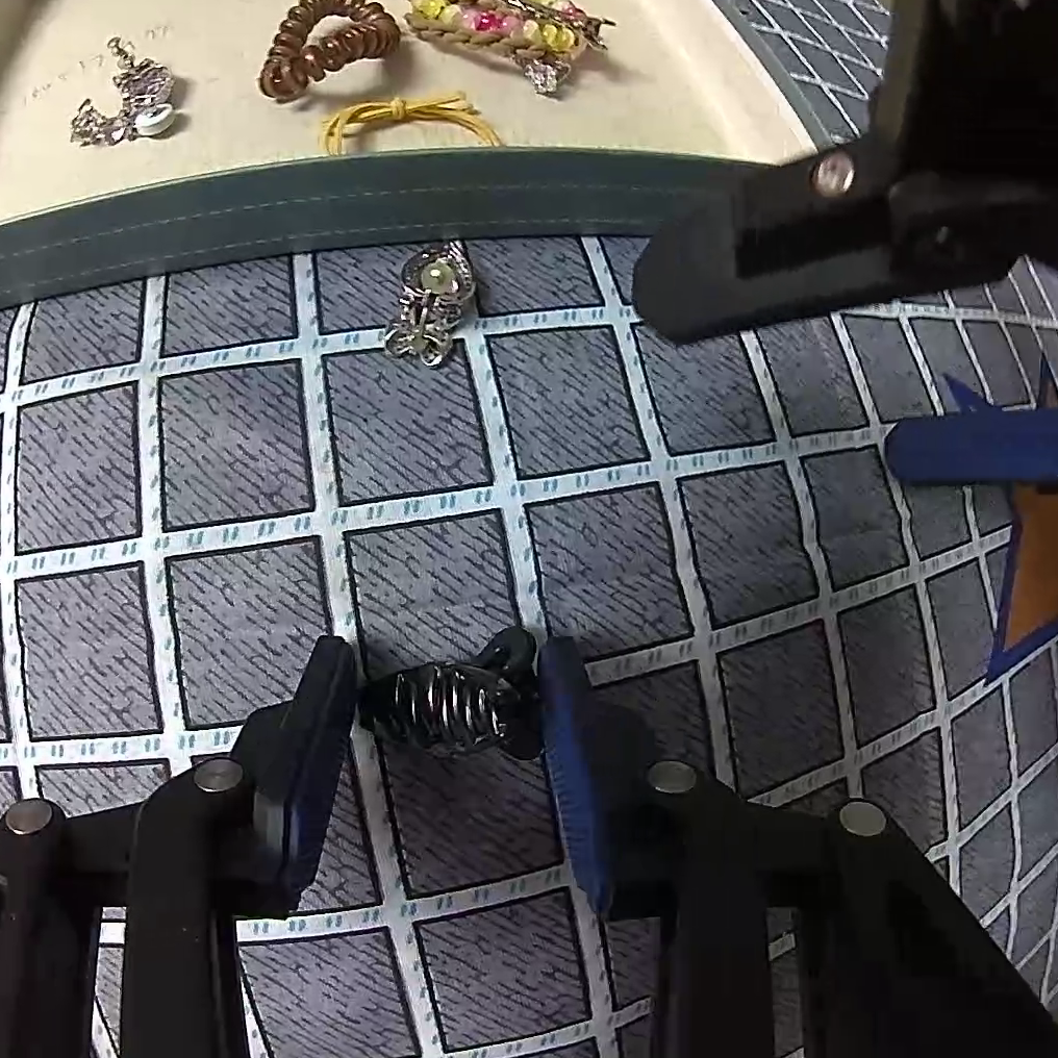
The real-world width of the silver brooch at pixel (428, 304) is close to 0.7 inches.
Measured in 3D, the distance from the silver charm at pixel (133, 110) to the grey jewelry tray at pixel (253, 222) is 3.1 inches.
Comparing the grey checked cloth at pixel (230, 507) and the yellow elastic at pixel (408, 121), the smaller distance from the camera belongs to the grey checked cloth.
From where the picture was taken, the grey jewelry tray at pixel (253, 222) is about 5.5 inches away.
